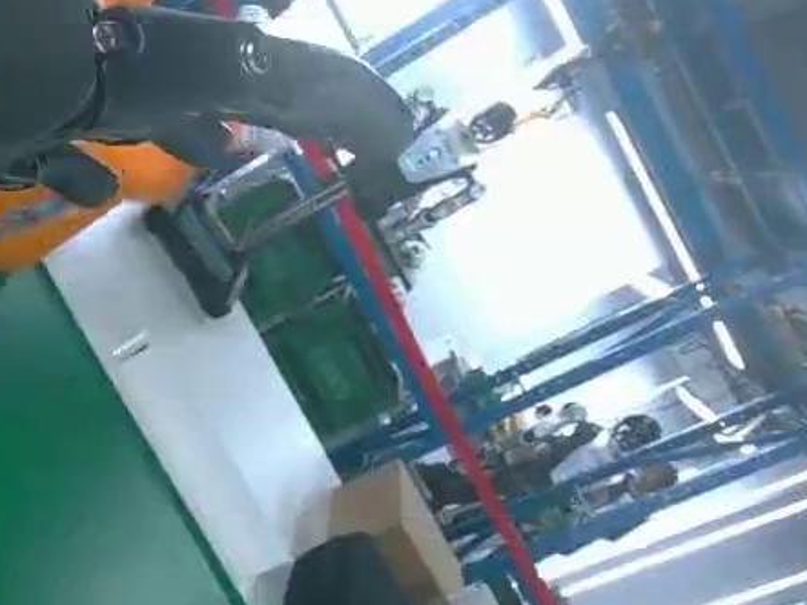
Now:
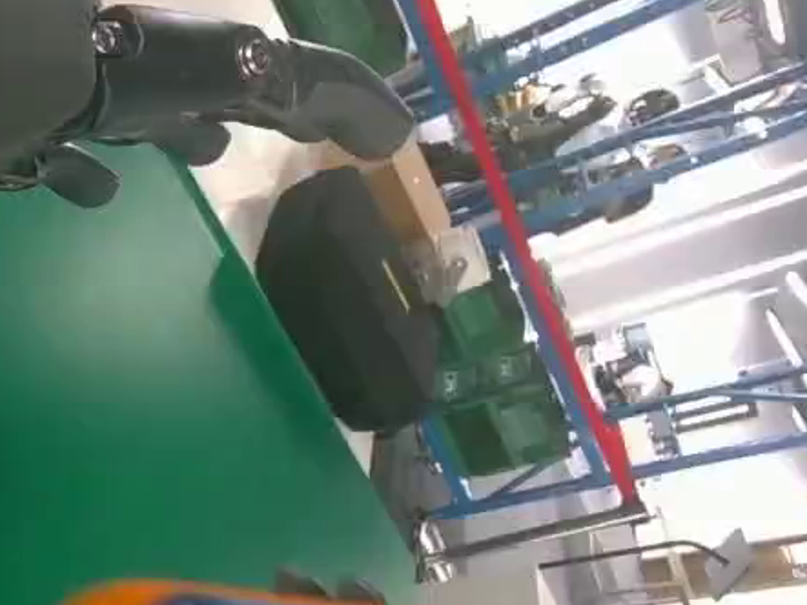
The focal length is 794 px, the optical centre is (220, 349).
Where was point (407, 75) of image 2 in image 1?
[401, 412]
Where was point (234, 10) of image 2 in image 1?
[246, 384]
